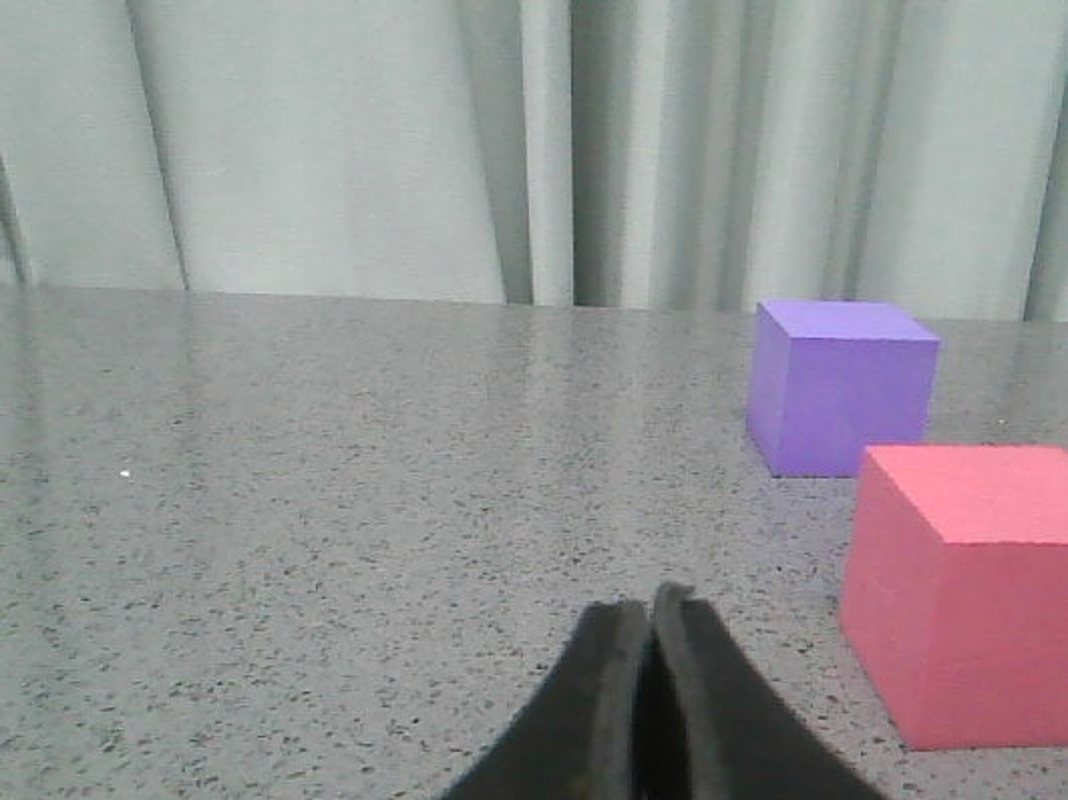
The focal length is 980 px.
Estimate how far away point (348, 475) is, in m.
0.382
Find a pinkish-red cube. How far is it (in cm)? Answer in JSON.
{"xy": [1006, 591], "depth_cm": 23.5}
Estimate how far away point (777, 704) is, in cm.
9.2
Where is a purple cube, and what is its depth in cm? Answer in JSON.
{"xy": [839, 384], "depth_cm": 39.0}
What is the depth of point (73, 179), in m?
0.592
